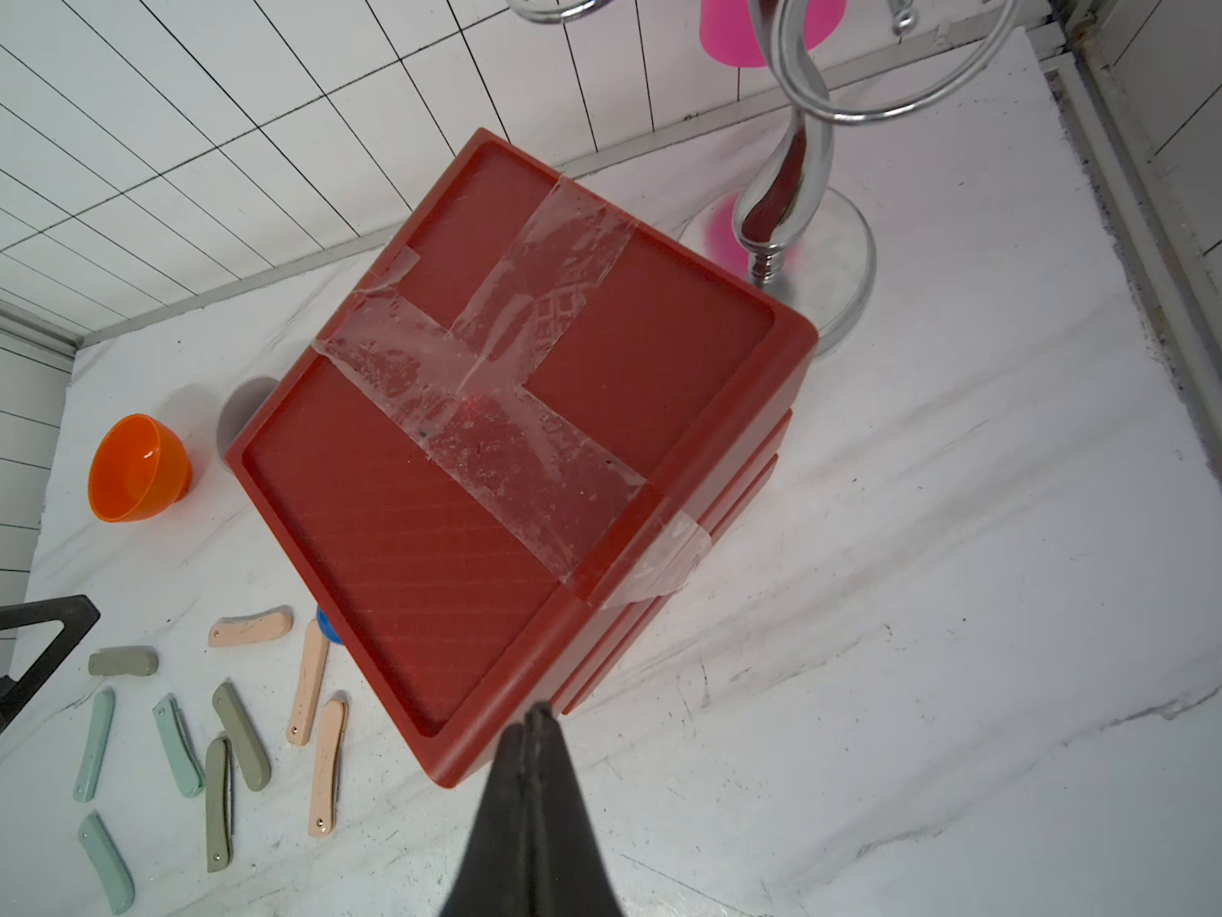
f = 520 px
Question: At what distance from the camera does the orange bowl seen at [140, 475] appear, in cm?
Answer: Around 58.5 cm.

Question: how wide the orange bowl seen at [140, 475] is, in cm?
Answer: Around 11.4 cm.

